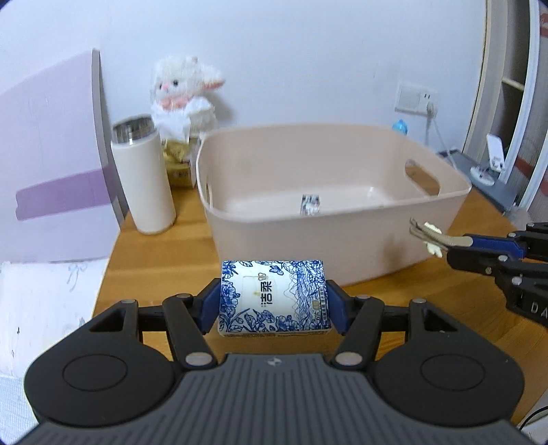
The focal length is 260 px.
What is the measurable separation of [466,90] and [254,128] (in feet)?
2.728

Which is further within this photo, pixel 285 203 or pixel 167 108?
pixel 167 108

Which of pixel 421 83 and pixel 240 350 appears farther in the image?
pixel 421 83

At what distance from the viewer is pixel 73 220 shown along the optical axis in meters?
0.520

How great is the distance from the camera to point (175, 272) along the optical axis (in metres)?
0.279

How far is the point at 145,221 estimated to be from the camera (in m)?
0.316

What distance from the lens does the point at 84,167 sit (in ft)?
1.535

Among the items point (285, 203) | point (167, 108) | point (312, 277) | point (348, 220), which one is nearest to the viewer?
point (312, 277)

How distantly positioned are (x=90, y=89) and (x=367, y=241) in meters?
0.607

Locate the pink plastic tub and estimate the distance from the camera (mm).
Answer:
[343, 240], 196 mm

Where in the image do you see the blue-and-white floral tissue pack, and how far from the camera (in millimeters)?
(273, 296), 133 millimeters

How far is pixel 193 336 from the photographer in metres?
0.071

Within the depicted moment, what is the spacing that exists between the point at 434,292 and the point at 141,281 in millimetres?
349

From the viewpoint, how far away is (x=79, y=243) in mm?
555

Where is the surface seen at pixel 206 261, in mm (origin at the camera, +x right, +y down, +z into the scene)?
(-82, 46, 294)

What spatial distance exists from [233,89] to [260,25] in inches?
6.78

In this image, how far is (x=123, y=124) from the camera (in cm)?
25.3

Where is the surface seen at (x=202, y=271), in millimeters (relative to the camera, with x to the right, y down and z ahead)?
(-83, 56, 282)

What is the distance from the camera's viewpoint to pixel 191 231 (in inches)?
13.19
